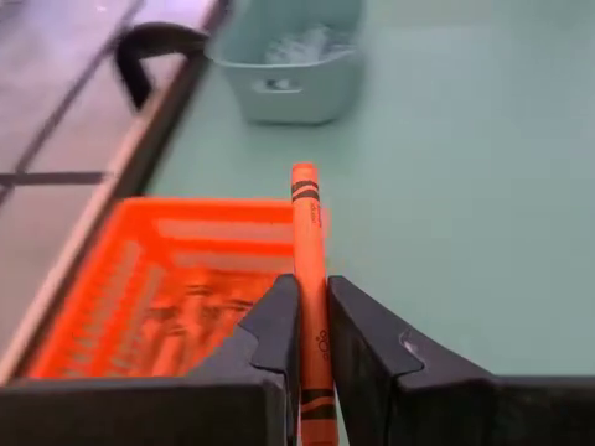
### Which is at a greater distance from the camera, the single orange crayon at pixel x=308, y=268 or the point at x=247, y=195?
the point at x=247, y=195

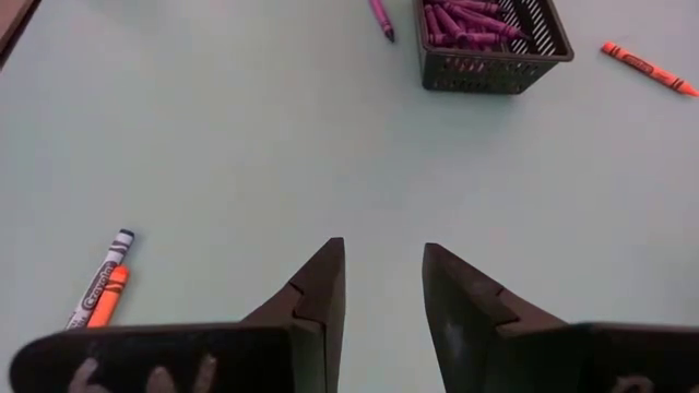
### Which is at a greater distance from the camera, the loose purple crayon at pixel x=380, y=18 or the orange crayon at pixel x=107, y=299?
the loose purple crayon

